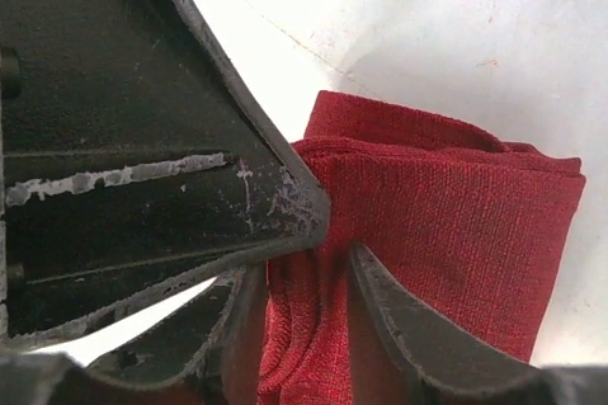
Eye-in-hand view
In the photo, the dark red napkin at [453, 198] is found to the right of the gripper.
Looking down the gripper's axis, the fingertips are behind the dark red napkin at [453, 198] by 1.0 centimeters.
